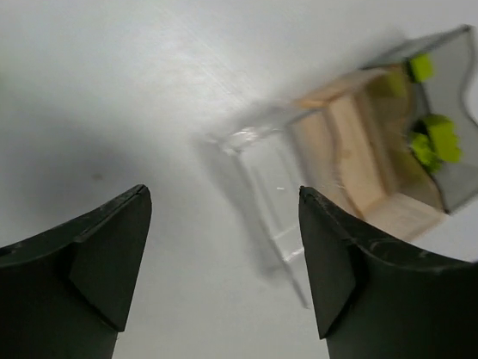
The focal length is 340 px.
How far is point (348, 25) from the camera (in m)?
0.333
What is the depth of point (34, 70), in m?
0.258
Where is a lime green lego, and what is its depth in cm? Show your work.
Location: (420, 64)
Edges: (418, 56), (426, 80)
Apparent size = √((426 - 418)² + (80 - 56)²) = 25 px
Actual size ≈ 2.4 cm
Distance = focal length × actual size / apparent size = 340 × 2.4 / 25 = 32.6 cm
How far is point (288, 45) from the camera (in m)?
0.317
